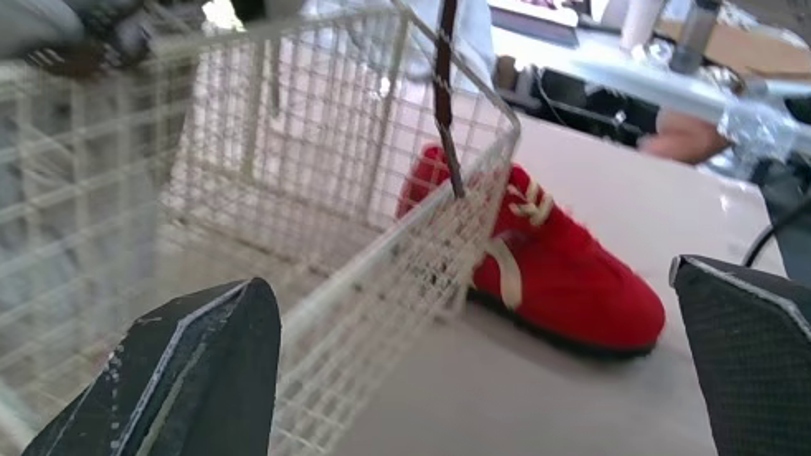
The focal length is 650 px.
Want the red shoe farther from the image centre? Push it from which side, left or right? Left.
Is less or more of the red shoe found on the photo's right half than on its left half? More.
